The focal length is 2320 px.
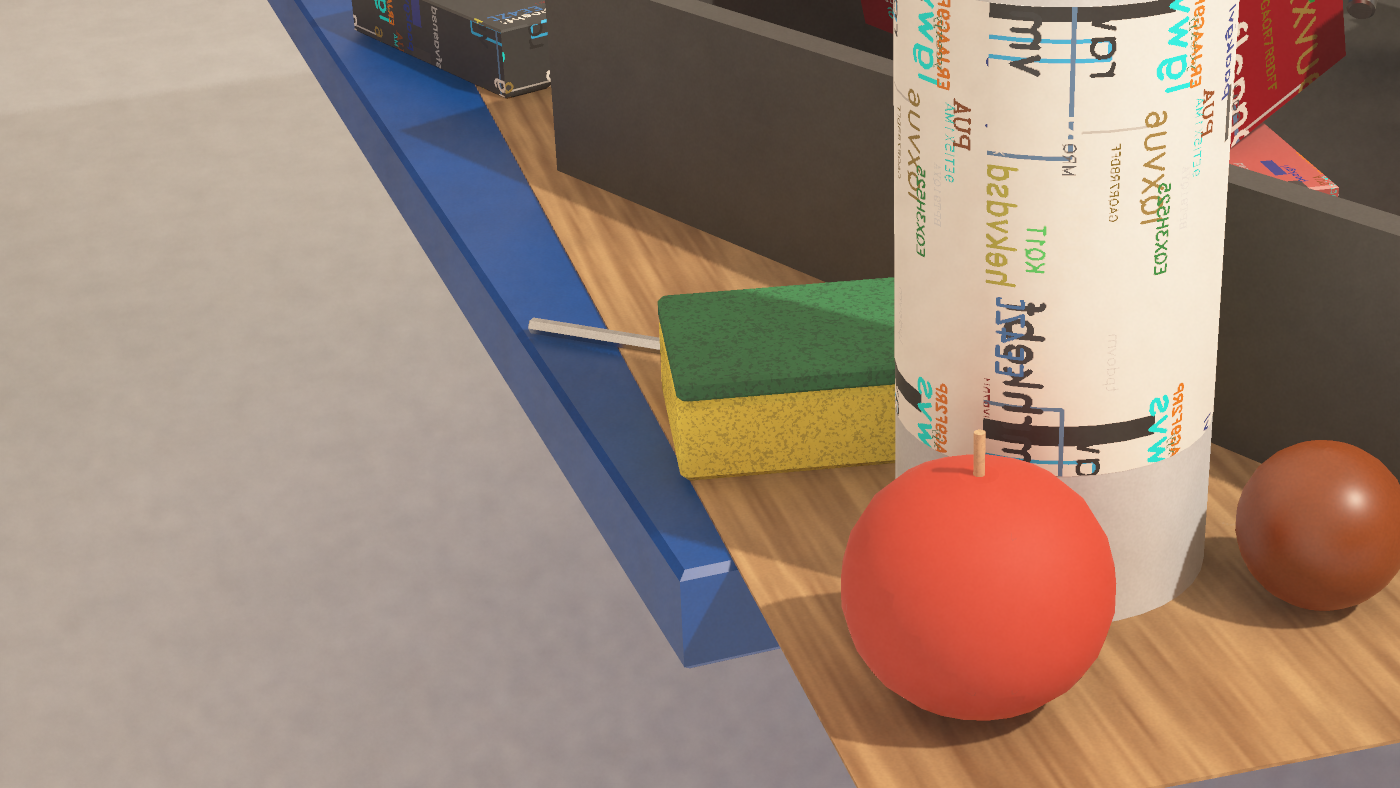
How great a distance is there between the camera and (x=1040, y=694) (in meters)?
0.494

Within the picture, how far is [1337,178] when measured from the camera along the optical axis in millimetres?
790

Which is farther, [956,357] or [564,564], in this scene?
[564,564]

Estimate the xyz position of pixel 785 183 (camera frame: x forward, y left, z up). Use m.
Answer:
(0.736, -0.027, 0.067)

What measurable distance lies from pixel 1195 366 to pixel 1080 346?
0.034m

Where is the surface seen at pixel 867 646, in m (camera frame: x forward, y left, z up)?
(0.500, -0.036, -0.054)

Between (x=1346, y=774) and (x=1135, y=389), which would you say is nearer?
(x=1135, y=389)

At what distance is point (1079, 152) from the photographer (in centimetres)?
49.5

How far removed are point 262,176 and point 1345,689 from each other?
7.398ft

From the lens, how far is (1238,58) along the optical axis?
0.721 metres

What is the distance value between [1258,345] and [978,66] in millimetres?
150

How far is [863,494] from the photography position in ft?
1.997

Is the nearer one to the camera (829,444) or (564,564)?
(829,444)

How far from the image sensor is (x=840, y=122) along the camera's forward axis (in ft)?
2.315

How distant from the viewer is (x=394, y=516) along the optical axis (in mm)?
1916

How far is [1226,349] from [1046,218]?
0.130 metres

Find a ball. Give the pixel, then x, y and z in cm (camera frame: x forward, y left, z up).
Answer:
(1321, 525), at (52.5, -14.1, -3.0)

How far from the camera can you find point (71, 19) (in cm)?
325.8
